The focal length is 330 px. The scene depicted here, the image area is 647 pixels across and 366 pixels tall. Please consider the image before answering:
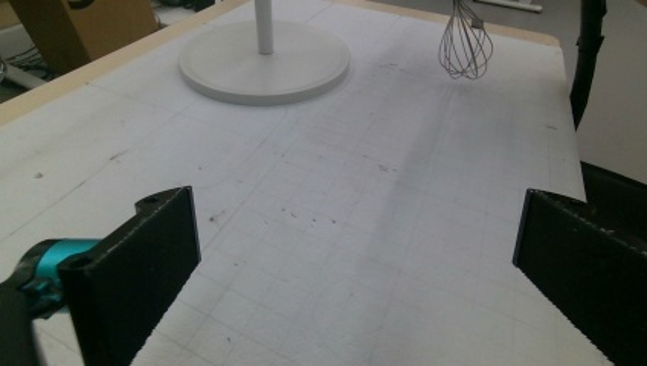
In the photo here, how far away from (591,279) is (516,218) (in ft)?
0.705

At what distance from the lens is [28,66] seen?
1543mm

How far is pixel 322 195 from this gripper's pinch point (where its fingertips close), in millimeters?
153

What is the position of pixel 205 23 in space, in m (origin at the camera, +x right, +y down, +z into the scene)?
(-0.184, -0.248, 0.512)

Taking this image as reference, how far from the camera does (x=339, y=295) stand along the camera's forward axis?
0.207 meters

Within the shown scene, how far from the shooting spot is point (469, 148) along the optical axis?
321 millimetres

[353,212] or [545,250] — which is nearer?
[545,250]

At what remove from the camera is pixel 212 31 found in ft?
1.495

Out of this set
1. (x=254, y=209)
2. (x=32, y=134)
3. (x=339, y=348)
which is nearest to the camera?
(x=339, y=348)

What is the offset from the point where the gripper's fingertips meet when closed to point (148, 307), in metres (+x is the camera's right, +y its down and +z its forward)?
(-0.048, 0.020, -0.040)

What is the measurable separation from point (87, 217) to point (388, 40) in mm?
449

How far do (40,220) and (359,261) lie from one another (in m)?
0.227

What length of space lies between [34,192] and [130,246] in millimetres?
257

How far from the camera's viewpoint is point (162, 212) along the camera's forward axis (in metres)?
0.079

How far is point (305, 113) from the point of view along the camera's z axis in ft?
1.139

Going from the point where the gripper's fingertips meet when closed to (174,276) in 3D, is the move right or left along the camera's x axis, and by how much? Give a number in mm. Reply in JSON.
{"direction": "left", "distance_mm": 47}

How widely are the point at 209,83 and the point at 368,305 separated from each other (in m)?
0.284

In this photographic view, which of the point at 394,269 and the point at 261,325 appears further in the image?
the point at 394,269

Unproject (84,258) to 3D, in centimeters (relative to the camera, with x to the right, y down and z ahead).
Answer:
(-4.4, 1.4, 6.0)

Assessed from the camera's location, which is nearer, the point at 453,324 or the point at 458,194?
the point at 453,324

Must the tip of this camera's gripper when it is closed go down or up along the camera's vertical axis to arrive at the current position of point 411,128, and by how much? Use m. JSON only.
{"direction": "up", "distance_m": 0.063}

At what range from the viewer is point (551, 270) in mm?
78

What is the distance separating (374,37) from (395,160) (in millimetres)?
292

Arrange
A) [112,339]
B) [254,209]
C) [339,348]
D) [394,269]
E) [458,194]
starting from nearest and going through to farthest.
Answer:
[112,339] → [339,348] → [394,269] → [254,209] → [458,194]

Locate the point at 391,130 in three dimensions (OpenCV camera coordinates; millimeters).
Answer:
(68, -54, 336)

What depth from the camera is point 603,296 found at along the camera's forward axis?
0.066 m

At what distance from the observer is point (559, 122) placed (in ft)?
1.199
